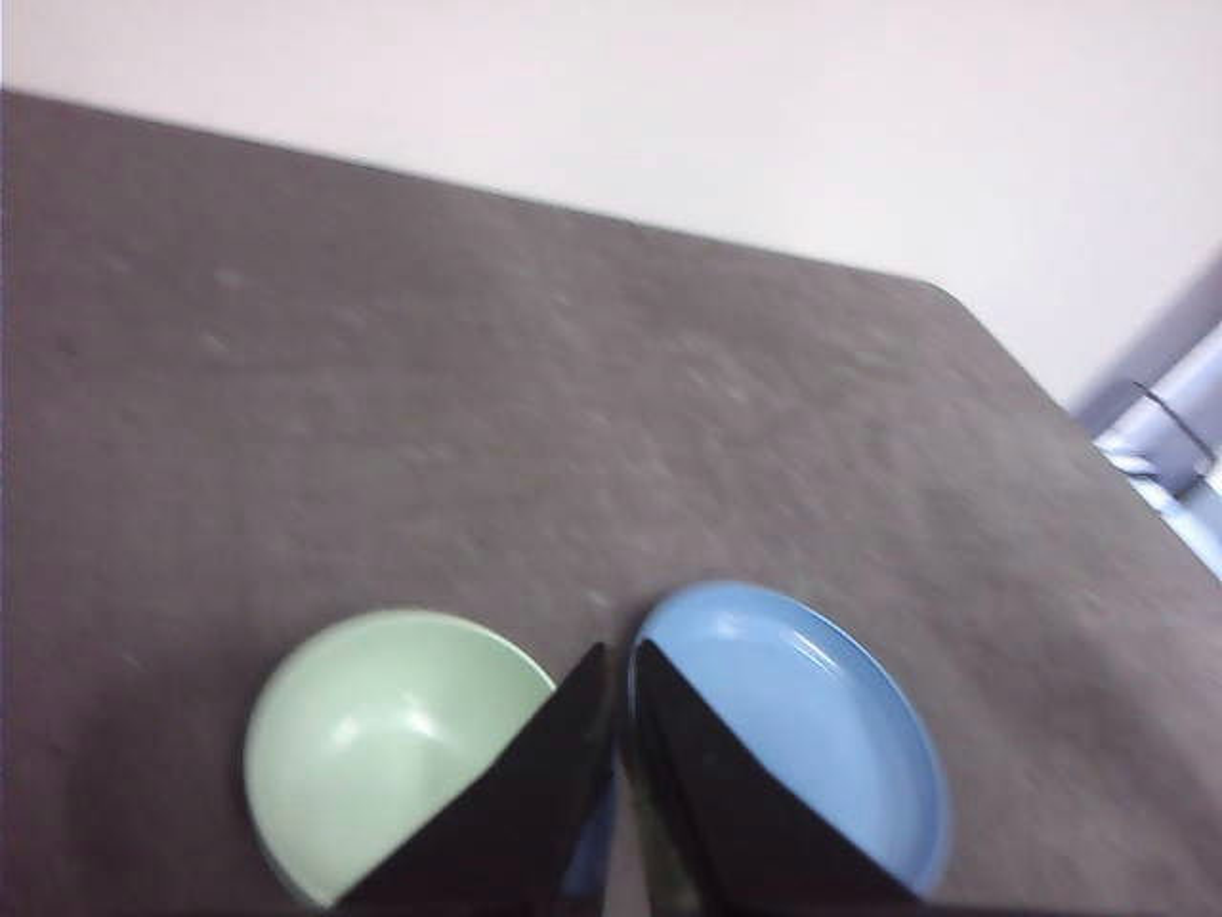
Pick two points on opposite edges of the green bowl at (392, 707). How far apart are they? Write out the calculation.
Actual size ≈ 12.7 cm
Opposite edges: (256, 826), (484, 628)
Apparent size = √((484 − 256)² + (826 − 628)²) = 302 px
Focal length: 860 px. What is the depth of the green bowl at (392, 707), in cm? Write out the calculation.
Distance from the camera = focal length × actual size / apparent size = 860 × 12.7 / 302 = 36.2 cm
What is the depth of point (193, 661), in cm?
38.9
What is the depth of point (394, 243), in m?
0.696
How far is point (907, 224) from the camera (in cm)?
110.6
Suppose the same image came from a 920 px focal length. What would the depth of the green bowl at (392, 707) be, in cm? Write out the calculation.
Distance from the camera = focal length × actual size / apparent size = 920 × 12.7 / 302 = 38.7 cm
